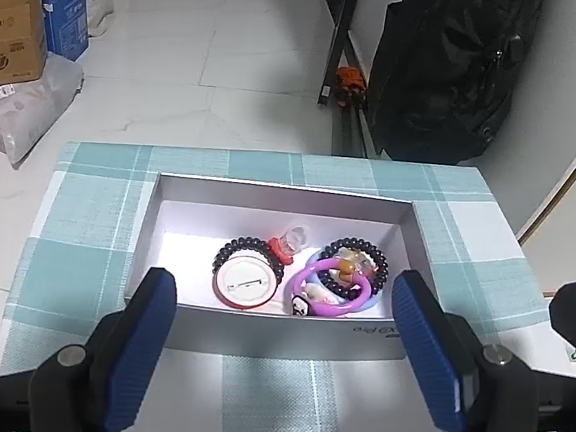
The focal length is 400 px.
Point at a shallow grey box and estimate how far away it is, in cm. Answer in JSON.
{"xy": [191, 216], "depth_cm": 28.0}
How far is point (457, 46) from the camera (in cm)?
46.2
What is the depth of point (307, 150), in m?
1.07
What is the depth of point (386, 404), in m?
0.22
